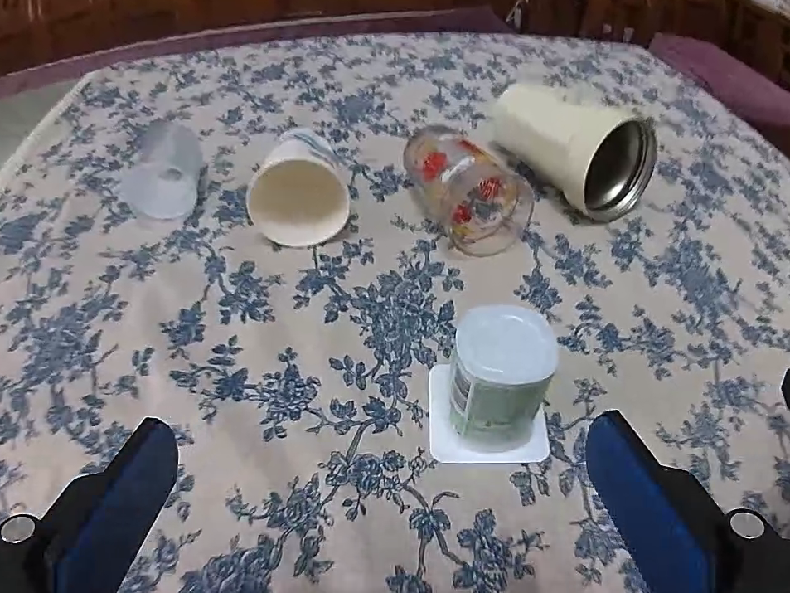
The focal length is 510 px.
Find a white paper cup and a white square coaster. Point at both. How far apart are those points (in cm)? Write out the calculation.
White paper cup: pixel (298, 201), depth ≈ 34.9 cm
White square coaster: pixel (450, 447), depth ≈ 24.9 cm
Gap in the image plane ≈ 16.8 cm
Depth gap = 34.9 - 24.9 = 10.0 cm
Distance = √(gap in the image plane² + depth gap²) = √(16.8² + 10.0²) = 19.6 cm
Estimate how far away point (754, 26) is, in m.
1.146
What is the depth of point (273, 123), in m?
0.520
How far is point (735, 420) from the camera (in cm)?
24.9
